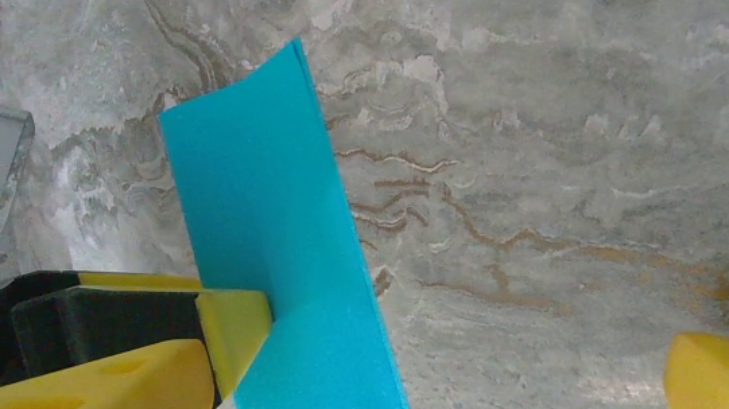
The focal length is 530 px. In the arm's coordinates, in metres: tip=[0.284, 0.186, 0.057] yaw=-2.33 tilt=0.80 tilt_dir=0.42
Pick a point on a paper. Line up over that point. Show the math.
Paper: at (290, 284)
Going straight down, the gripper lands at: (561, 291)
Error right in the image ~ -0.106 m
Error up in the image ~ -0.023 m
Image right, in the arm's axes = (cos(yaw), sin(yaw)) = (cos(-2.33), sin(-2.33)) = (-0.688, -0.725)
Image up, in the arm's axes = (-sin(yaw), cos(yaw)) = (0.725, -0.688)
Move = error right * image right + error up * image up = -0.106 * (-0.688, -0.725) + (-0.023) * (0.725, -0.688) = (0.056, 0.093) m
Target = tip + move = (0.284, 0.186) + (0.056, 0.093) = (0.340, 0.279) m
Length of the move = sqrt(0.056**2 + 0.093**2) = 0.109 m
Lined up before moving (within 0.02 m)? 0.109 >= 0.02, so no
